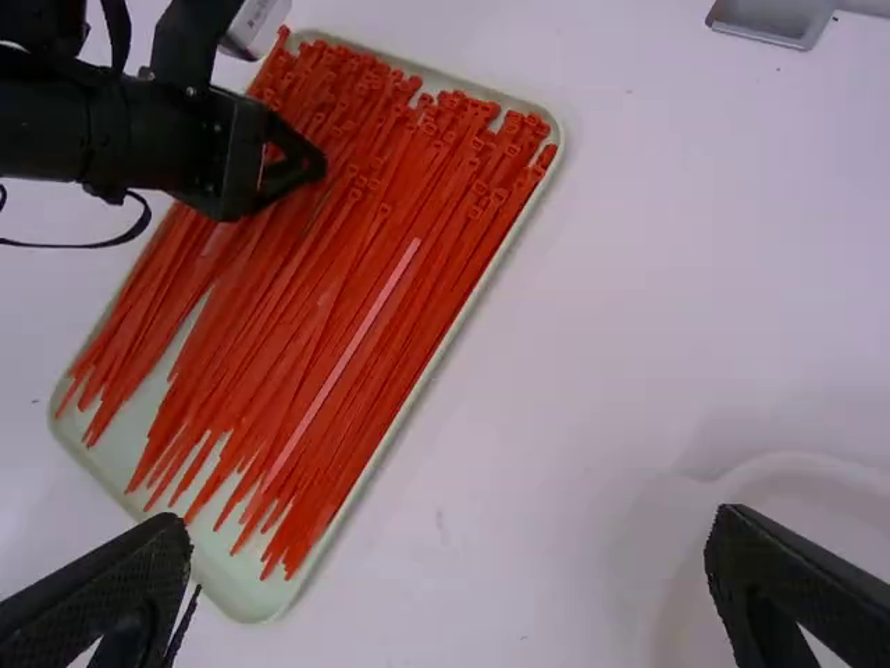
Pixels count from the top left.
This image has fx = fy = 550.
[request] Robot, how far forward along the approach axis is the white bowl at (786, 480) from your fingertips, in m? Just the number.
[reply] 0.118
[request] left shift needed to align gripper with the white bowl at (786, 480)?
[reply] No
